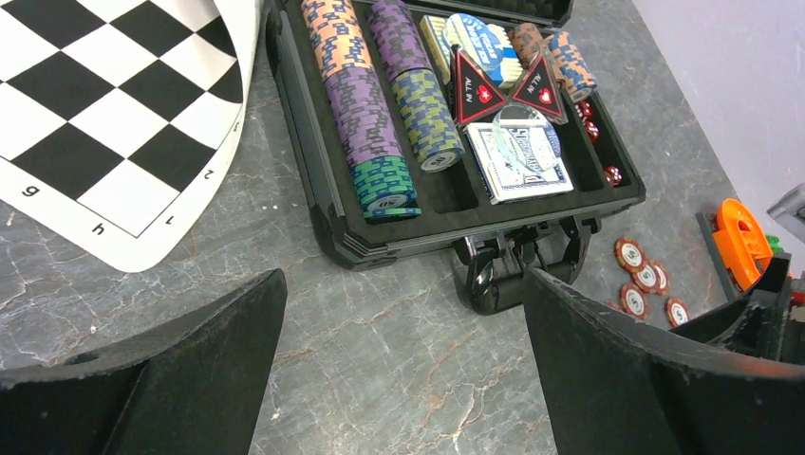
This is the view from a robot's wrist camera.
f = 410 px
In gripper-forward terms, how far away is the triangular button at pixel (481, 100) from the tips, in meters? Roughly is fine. 0.21
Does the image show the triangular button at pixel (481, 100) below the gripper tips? no
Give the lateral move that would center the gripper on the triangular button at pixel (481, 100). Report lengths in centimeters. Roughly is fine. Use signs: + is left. -6
